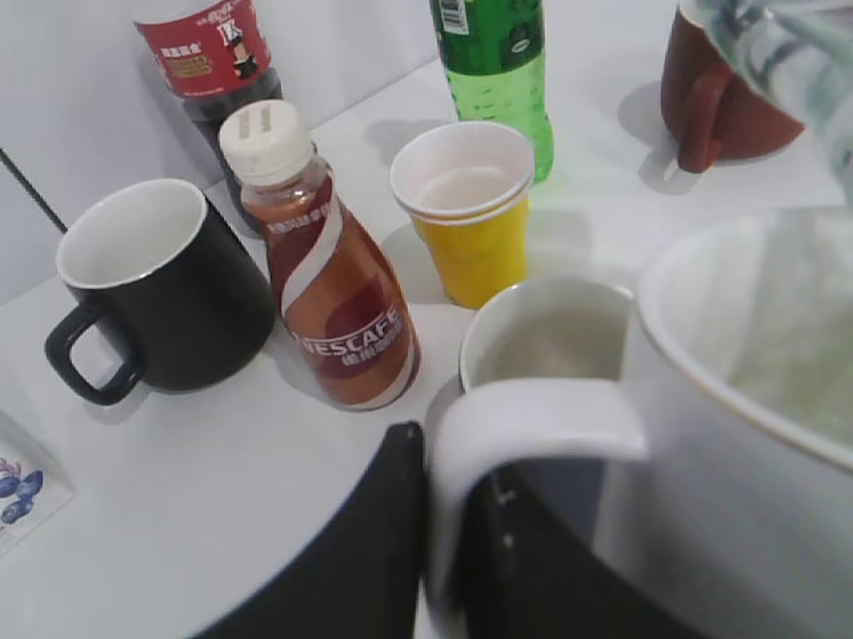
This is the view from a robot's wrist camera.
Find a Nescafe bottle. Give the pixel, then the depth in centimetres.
(327, 266), 27.2 centimeters

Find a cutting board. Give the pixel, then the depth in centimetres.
no cutting board visible

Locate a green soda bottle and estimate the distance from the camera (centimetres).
(493, 60), 35.0 centimeters

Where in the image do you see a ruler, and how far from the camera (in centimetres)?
no ruler in view

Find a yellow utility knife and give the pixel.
not in the image

